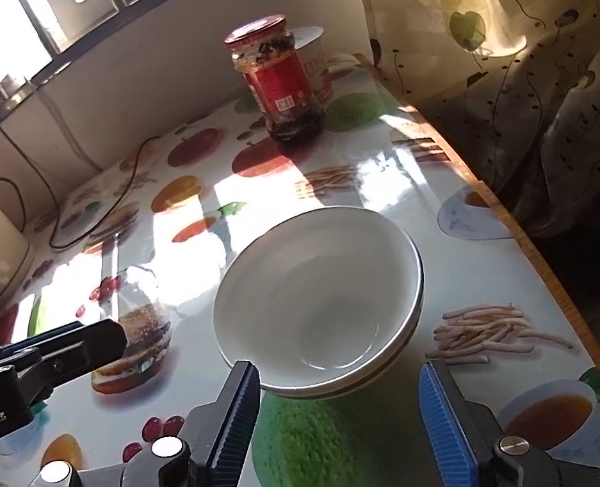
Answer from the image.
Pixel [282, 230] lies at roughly 233 mm from the camera.
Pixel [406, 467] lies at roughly 169 mm from the camera.
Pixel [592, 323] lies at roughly 472 mm from the camera.
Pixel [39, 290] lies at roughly 448 mm from the camera.
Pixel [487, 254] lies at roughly 233 mm from the camera.
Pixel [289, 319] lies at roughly 226 mm from the camera.
